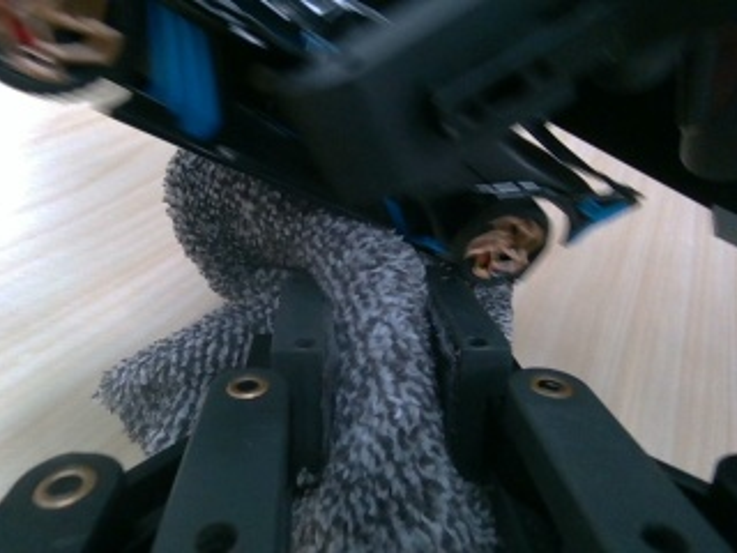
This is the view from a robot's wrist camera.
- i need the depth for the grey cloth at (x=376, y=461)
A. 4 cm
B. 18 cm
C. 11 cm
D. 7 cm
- D. 7 cm
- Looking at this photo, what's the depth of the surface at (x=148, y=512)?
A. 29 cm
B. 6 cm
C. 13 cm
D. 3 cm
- B. 6 cm
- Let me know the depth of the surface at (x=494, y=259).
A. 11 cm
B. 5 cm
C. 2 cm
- A. 11 cm
